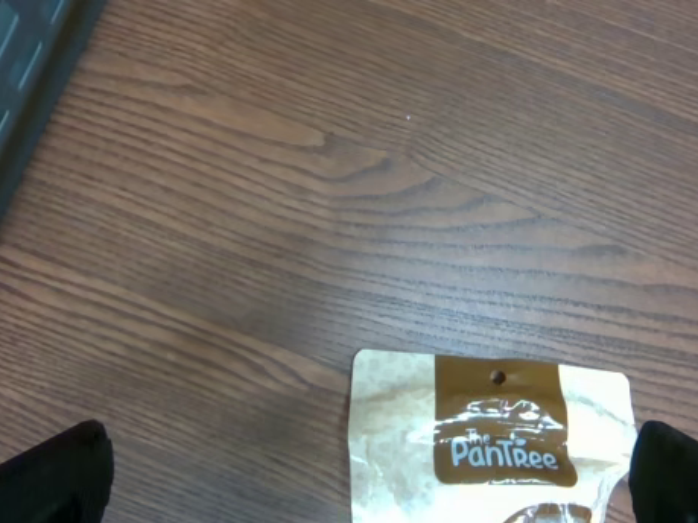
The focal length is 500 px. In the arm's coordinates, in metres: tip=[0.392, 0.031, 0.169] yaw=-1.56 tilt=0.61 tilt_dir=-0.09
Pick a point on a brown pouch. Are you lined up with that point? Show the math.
Brown pouch: at (491, 441)
Spot straight below the gripper: (337, 383)
Error right in the picture ≈ 0.077 m
Error up in the picture ≈ -0.027 m
Picture right, in the arm's axes = (cos(yaw), sin(yaw)) = (cos(-1.56), sin(-1.56)) = (0.011, -1.000)
Picture up, in the arm's axes = (-sin(yaw), cos(yaw)) = (1.000, 0.011)
Move = error right · picture right + error up · picture up = 0.077 · (0.011, -1.000) + (-0.027) · (1.000, 0.011) = (-0.026, -0.077) m
Target = tip + move = (0.392, 0.031) + (-0.026, -0.077) = (0.366, -0.046) m
Length of the move = √((-0.026)² + (-0.077)²) = 0.081 m
Lined up (within 0.02 m)? 0.081 ≥ 0.02, so no
